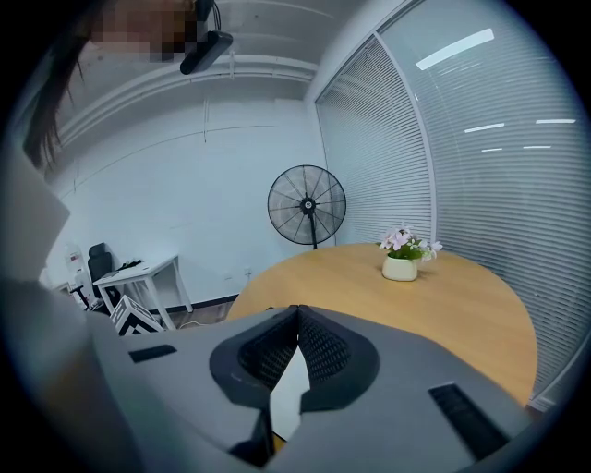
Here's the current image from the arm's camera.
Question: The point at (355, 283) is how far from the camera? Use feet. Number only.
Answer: 1.5

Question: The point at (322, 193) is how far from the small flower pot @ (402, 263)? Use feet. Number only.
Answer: 3.5

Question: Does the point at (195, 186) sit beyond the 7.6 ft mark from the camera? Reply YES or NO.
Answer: NO.

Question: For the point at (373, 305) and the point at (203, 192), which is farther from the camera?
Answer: point at (203, 192)

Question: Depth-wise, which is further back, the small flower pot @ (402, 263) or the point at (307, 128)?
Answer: point at (307, 128)

